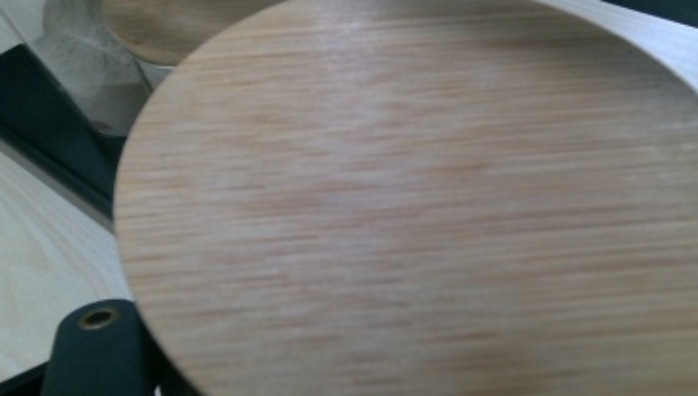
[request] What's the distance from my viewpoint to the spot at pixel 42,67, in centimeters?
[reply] 17.7
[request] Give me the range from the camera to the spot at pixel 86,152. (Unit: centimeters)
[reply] 19.8
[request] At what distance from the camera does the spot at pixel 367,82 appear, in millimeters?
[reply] 49
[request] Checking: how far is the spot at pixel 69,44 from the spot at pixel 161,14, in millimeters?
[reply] 98
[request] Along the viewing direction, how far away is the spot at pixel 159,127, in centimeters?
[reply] 4.5
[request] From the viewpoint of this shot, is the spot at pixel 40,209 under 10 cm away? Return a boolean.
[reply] False
